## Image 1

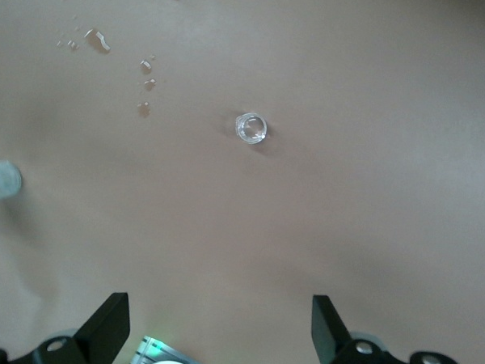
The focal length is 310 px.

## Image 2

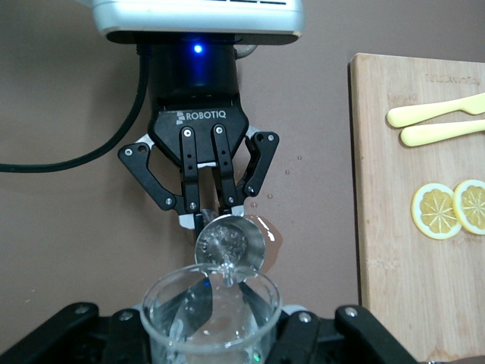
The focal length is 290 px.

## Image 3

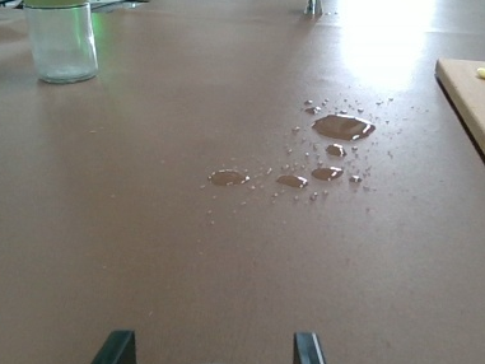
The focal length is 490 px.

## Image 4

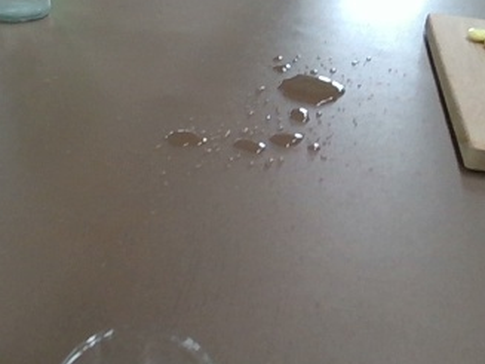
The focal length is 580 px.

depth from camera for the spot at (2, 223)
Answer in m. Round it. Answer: 0.31 meters
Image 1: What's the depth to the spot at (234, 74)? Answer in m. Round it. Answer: 0.54 meters
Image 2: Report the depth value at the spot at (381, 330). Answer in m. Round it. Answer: 0.09 meters
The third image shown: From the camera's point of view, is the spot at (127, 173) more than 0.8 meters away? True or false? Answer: false
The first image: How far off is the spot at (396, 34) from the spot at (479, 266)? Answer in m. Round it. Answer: 0.43 meters
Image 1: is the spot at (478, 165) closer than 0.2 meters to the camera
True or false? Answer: false
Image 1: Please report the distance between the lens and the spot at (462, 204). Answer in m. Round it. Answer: 0.53 meters
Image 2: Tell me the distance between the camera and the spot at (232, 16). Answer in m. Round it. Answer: 0.15 meters
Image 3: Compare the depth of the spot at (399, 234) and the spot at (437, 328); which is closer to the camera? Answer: the spot at (437, 328)
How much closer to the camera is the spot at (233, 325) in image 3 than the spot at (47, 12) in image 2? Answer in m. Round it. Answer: 0.11 meters
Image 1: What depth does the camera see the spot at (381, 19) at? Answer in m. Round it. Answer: 0.50 meters
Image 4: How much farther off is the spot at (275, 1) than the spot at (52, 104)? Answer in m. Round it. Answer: 0.30 meters
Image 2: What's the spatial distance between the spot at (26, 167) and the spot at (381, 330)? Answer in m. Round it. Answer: 0.32 meters
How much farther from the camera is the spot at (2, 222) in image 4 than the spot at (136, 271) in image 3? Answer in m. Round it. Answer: 0.05 meters
